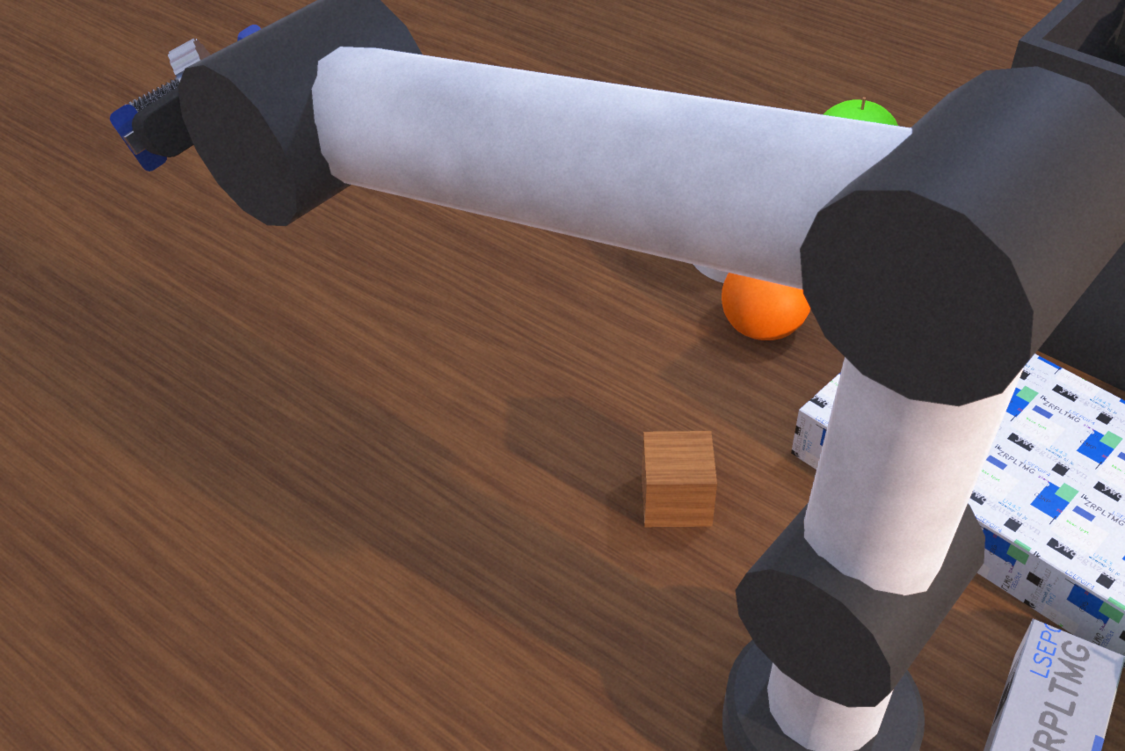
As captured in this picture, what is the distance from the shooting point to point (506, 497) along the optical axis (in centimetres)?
74.9

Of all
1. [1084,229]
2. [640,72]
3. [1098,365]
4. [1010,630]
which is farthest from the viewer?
[640,72]

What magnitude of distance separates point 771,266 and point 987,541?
1.174ft

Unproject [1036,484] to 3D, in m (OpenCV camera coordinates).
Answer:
(0.283, 0.065, 0.691)

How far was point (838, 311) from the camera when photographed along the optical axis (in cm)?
37.9

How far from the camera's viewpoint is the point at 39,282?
90.8cm

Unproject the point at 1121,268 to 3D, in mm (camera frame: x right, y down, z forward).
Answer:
(362, -69, 749)

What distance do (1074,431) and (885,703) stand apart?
25.4cm

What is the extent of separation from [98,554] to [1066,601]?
0.581m

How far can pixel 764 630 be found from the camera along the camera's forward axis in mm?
524

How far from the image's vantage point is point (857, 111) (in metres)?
0.929

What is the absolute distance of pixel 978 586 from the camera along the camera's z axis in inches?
27.32

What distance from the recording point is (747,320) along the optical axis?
813mm

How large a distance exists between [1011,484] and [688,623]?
210mm

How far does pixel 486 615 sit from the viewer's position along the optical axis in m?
0.688

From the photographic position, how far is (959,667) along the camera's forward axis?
65.7cm

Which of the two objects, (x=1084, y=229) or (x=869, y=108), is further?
(x=869, y=108)

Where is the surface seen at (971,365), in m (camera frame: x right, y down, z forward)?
(0.125, -0.003, 0.354)

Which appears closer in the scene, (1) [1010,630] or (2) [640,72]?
(1) [1010,630]

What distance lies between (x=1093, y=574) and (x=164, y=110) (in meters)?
0.572

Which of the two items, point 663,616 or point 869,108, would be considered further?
point 869,108

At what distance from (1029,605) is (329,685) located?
41.1 centimetres

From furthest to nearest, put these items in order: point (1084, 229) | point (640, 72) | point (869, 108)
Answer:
point (640, 72), point (869, 108), point (1084, 229)
